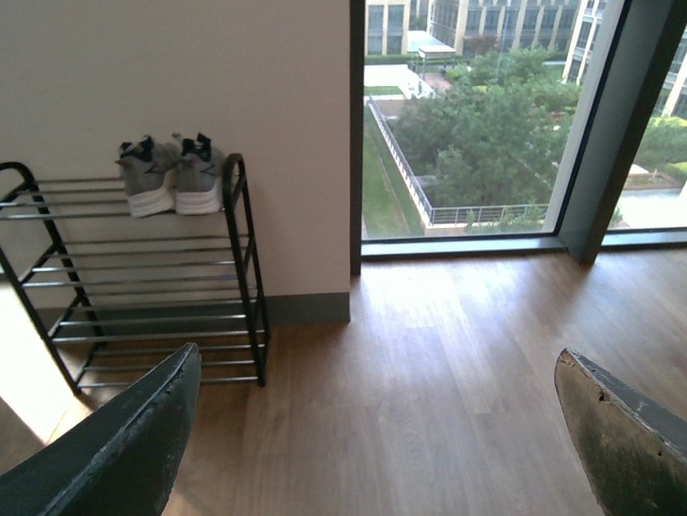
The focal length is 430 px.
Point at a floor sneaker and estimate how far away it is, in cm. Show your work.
Pixel: (146, 161)
Edges: (143, 139), (162, 211)
Size in the image = √((162 - 143)² + (211 - 139)²) = 74 px
Real size ≈ 14.3 cm
Distance from the camera = focal length · real size / size in the image = 430 · 14.3 / 74 = 83.1 cm
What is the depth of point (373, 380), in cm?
105.8
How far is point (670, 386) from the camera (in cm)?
104.9
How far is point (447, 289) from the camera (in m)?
1.38
